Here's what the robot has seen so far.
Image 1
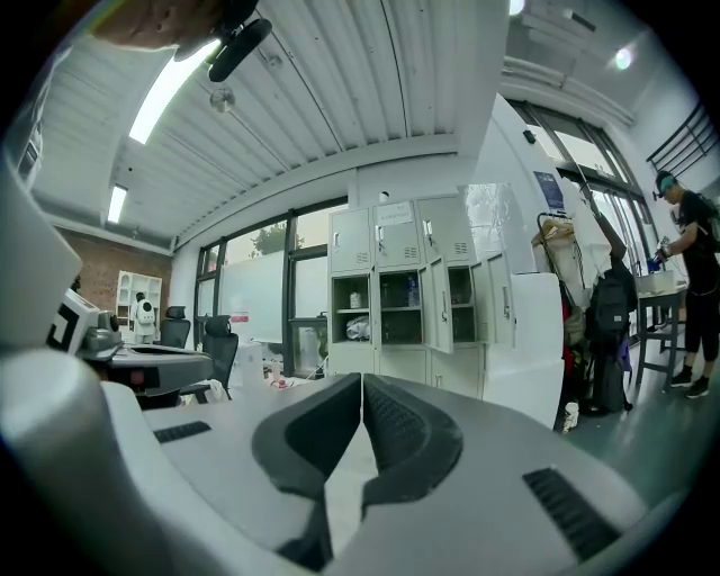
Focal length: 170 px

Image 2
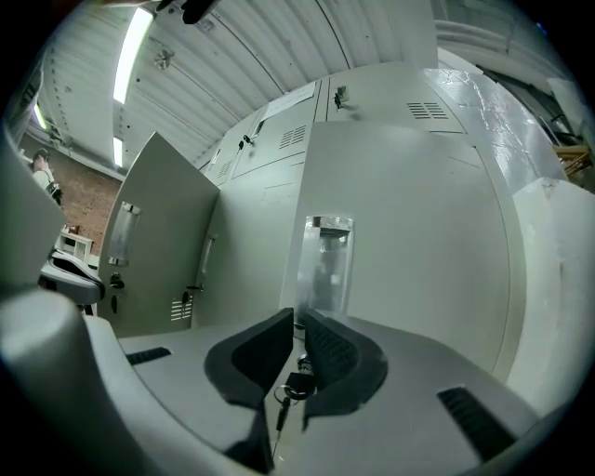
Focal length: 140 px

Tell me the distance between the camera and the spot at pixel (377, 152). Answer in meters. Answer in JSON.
{"value_m": 0.2}

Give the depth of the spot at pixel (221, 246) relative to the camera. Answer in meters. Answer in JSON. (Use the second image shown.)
{"value_m": 0.3}

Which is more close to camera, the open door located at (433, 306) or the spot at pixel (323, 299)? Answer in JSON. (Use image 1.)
{"value": "open door located at (433, 306)"}

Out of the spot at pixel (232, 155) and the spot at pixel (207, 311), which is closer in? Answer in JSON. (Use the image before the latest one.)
{"value": "spot at pixel (232, 155)"}

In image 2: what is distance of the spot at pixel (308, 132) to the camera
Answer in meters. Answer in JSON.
{"value_m": 0.3}

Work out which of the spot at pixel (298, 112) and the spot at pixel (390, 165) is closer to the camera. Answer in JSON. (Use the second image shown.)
{"value": "spot at pixel (390, 165)"}

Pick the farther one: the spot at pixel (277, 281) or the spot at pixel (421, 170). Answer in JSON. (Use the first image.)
{"value": "spot at pixel (277, 281)"}

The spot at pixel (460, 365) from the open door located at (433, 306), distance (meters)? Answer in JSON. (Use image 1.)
{"value_m": 0.4}

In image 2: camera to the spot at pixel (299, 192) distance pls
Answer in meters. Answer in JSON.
{"value_m": 0.2}

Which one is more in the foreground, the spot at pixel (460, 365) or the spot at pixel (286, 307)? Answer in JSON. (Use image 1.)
{"value": "spot at pixel (460, 365)"}

